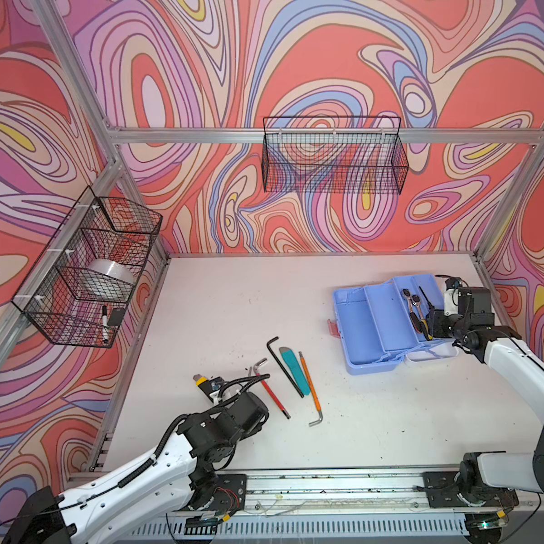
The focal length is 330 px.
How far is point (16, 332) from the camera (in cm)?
60.6
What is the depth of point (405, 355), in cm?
90.1
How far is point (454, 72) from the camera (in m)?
0.837
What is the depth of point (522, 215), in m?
1.054
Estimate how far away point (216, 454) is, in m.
0.575
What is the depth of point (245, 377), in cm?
73.3
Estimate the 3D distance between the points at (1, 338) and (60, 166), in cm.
40.7
